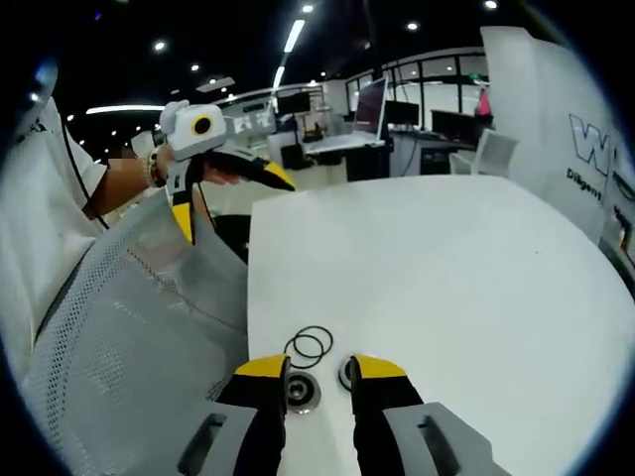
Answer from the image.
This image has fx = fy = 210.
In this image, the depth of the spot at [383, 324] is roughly 229 mm.
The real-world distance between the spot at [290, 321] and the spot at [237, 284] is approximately 129 mm.
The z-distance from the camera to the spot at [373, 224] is 410 mm.
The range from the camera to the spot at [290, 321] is 248 mm.
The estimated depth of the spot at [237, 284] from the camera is 323 mm.
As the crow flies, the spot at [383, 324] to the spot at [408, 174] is 1947 mm.
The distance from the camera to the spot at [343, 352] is 207 mm.
